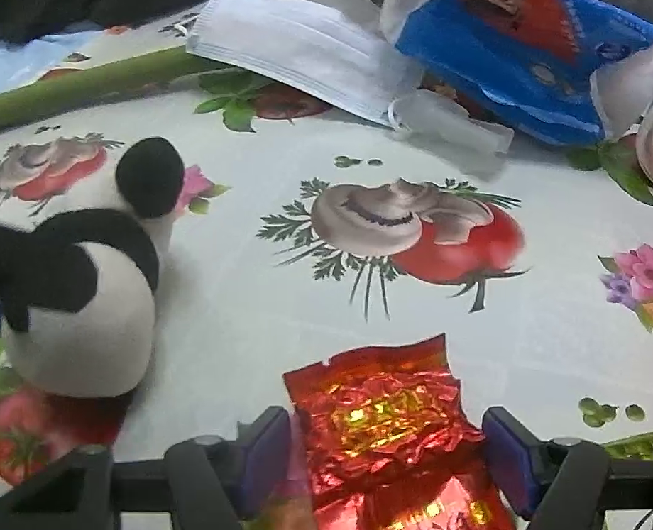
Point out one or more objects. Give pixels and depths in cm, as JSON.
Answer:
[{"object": "red foil packet", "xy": [394, 442], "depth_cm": 14.1}]

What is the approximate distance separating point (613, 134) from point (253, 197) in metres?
0.204

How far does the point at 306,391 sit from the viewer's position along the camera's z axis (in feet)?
0.522

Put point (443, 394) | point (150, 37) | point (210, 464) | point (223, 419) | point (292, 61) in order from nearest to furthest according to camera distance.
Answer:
point (210, 464)
point (443, 394)
point (223, 419)
point (292, 61)
point (150, 37)

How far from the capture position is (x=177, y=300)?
0.731 ft

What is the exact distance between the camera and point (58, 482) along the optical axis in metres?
0.081

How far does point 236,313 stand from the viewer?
215 millimetres

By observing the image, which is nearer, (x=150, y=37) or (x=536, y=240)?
(x=536, y=240)

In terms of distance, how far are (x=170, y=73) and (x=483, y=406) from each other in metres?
0.332

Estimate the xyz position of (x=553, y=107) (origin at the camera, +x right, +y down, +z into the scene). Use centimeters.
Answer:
(12.5, -9.0, 26.8)

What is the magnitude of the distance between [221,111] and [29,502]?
311mm

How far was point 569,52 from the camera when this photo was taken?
0.252 meters

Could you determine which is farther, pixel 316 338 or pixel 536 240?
pixel 536 240

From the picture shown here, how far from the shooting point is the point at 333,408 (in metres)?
0.153

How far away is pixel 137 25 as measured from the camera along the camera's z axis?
1.687 ft

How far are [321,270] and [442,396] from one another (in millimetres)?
93

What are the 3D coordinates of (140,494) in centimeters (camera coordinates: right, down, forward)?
(-3.7, 4.4, 9.1)

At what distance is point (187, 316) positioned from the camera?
216 millimetres
